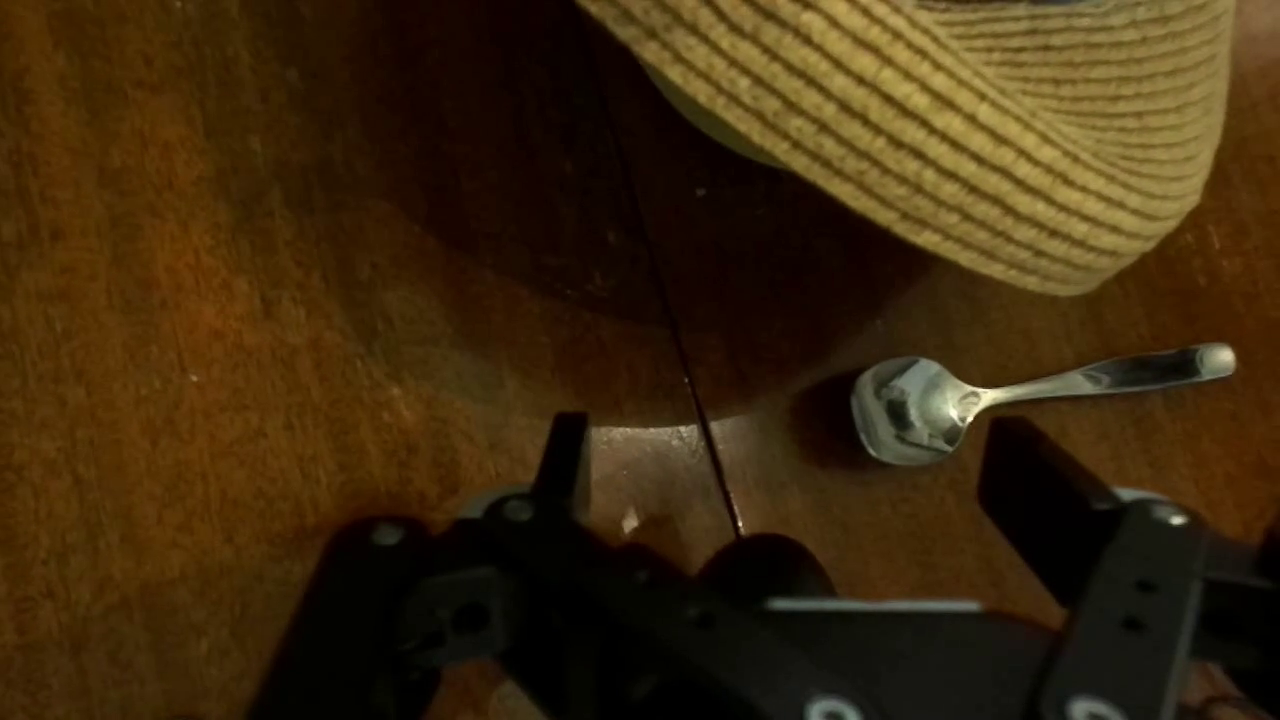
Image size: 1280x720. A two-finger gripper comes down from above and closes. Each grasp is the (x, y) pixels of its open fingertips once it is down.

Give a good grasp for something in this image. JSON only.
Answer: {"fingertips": [[899, 497], [922, 339]]}

